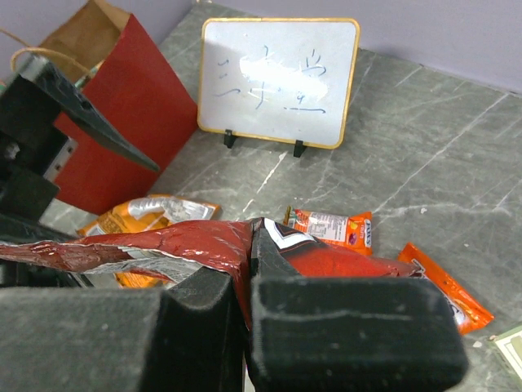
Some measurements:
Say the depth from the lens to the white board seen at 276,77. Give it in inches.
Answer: Looks like 22.8in.
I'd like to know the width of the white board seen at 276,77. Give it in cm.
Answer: Around 20.9cm across.
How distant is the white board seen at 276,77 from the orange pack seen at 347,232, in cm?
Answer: My estimate is 30.4cm.
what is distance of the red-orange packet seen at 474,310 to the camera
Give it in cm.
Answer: 41.3cm, roughly.
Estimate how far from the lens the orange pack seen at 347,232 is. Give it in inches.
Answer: Looks like 19.1in.
